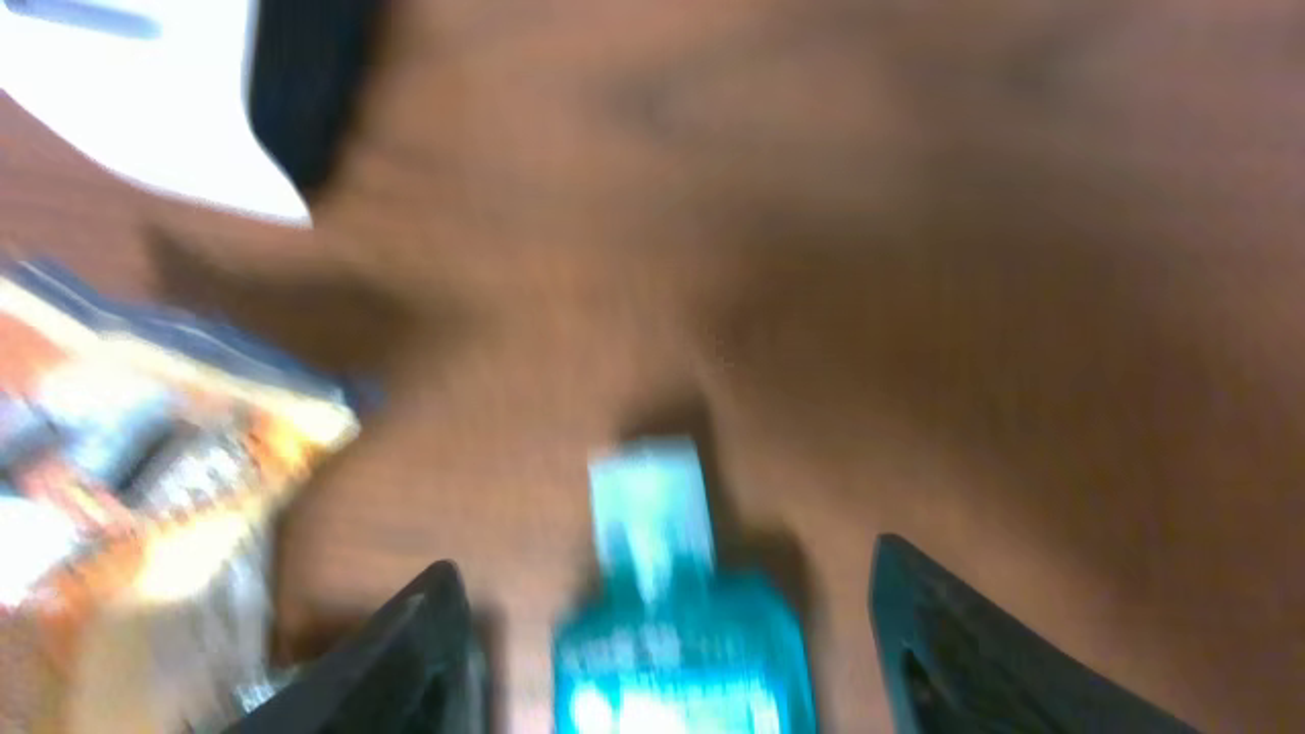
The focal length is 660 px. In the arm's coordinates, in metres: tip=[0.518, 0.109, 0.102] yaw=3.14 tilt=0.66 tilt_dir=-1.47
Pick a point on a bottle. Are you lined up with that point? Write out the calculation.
Bottle: pixel (677, 651)
Where the gripper would land if it went straight down: (673, 564)
Offset right in the image: about 0.001 m
Offset up in the image: about -0.021 m
Image right, in the arm's axes = (cos(yaw), sin(yaw)) = (cos(3.14), sin(3.14)) = (-1.000, 0.002)
Image up, in the arm's axes = (-sin(yaw), cos(yaw)) = (-0.002, -1.000)
Move = offset right * image right + offset up * image up = 0.001 * (-1.000, 0.002) + (-0.021) * (-0.002, -1.000) = (-0.001, 0.021) m
Goal = tip + move = (0.518, 0.109) + (-0.001, 0.021) = (0.517, 0.130) m
Length of the move = sqrt((-0.001)^2 + 0.021^2) = 0.021 m
Lined up (within 0.02 m)? 0.021 >= 0.02, so no
